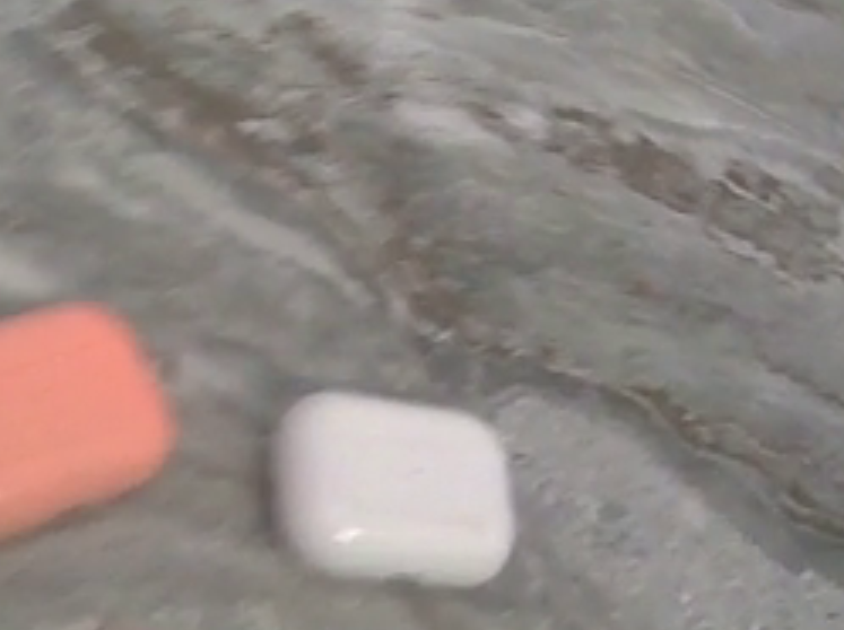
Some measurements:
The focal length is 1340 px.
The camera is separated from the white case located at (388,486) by 30.4 cm.
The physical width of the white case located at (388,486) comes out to 5.7 cm.
